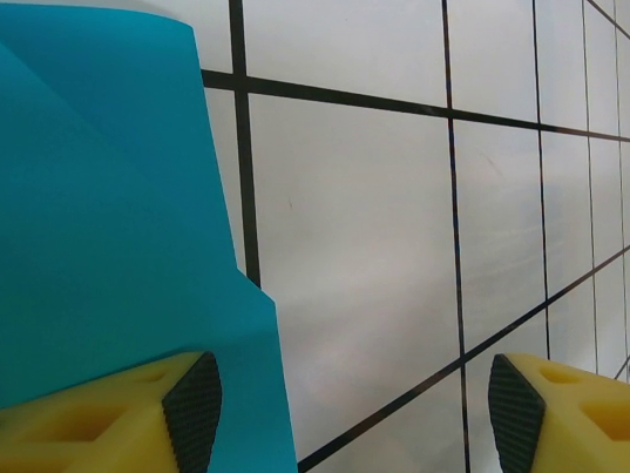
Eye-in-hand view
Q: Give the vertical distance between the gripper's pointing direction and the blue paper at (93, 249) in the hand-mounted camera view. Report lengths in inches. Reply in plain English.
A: The TCP, moving up or down in the tool frame to center on the blue paper at (93, 249), needs to go 1.2 inches up.
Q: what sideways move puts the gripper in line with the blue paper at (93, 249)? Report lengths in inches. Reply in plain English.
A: Lining my fingers up with the blue paper at (93, 249) takes a sideways move of 1.8 inches left.
